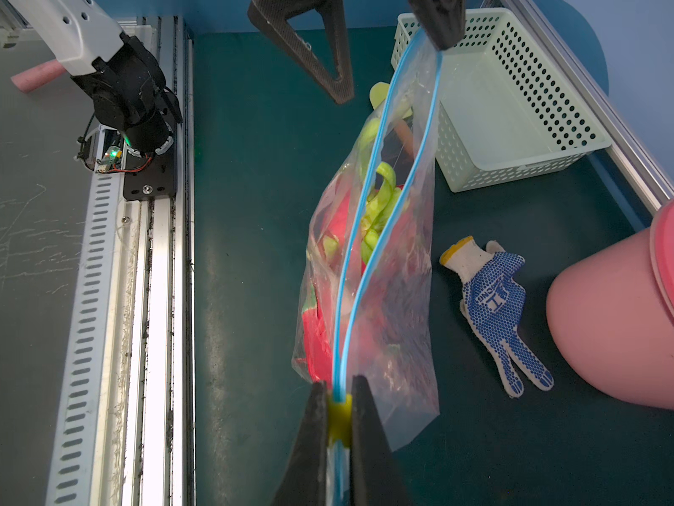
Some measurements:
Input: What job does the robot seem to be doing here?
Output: Zipping or unzipping a plastic bag
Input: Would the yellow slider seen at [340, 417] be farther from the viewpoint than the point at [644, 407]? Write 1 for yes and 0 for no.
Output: 0
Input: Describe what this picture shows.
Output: Robot grippers are working on a clear bag with red and green items inside, on a dark green surface with a pale basket, a blue and white glove and a pink container nearby.
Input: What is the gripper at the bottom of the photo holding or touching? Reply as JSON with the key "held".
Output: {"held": "yellow slider"}
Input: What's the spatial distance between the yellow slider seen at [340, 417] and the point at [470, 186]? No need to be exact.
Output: 48 centimetres
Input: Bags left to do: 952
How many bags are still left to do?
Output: 952 bags
